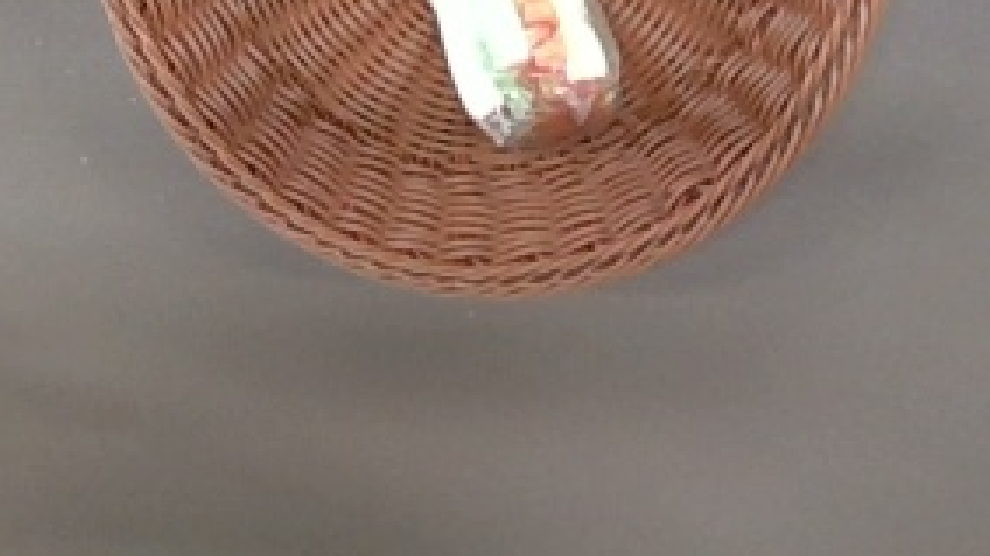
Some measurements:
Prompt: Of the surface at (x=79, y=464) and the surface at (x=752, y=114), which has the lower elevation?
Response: surface at (x=79, y=464)

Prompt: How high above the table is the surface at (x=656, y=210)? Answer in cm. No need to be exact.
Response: 4

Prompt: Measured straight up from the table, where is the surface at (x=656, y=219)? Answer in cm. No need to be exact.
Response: 5

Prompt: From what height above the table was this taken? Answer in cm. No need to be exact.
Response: 55

